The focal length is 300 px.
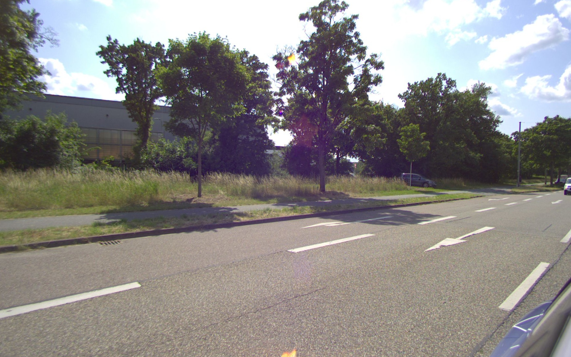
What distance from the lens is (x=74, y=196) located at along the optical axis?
11881mm

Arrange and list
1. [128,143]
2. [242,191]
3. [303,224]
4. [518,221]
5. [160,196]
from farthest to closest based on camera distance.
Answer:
[128,143] → [242,191] → [160,196] → [518,221] → [303,224]

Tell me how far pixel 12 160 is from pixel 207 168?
14879 millimetres

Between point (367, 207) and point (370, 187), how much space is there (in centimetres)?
1128

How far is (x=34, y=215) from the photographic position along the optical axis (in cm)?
886

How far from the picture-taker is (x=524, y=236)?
8104mm

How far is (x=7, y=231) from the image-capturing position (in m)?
6.77

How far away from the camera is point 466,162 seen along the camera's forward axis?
48543 mm

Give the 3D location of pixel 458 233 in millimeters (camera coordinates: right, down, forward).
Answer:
(4700, 1448, 8326)

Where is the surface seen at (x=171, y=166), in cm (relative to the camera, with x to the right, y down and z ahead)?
(-967, -95, 2539)

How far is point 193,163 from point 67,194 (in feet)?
50.6

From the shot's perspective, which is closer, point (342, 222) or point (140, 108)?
point (342, 222)

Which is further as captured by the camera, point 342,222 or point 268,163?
point 268,163

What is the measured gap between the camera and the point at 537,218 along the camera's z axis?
473 inches

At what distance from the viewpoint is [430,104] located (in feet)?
141

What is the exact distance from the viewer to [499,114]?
51482mm

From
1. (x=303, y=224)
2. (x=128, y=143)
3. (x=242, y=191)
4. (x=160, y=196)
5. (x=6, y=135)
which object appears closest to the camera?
(x=303, y=224)

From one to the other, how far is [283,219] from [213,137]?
2713 centimetres

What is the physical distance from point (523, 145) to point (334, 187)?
46070mm

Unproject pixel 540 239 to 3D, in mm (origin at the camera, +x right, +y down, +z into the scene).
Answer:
(6347, 1463, 7667)

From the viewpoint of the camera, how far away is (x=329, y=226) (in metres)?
9.32

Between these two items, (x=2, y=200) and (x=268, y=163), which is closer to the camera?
(x=2, y=200)

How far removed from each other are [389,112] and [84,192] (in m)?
42.5
